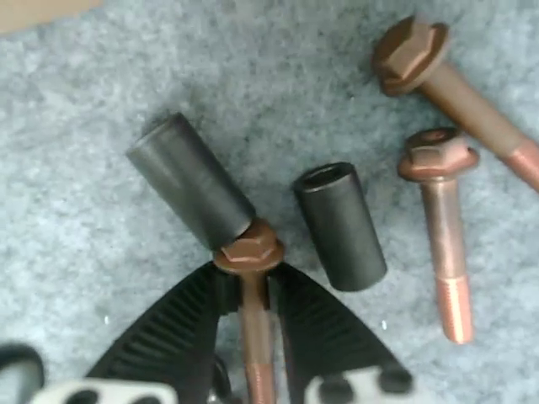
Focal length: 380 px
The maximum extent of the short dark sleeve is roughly 37 mm.
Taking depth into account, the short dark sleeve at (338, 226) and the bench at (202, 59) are 58 mm apart.
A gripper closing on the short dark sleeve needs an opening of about 18 mm.
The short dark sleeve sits 103 mm from the camera.
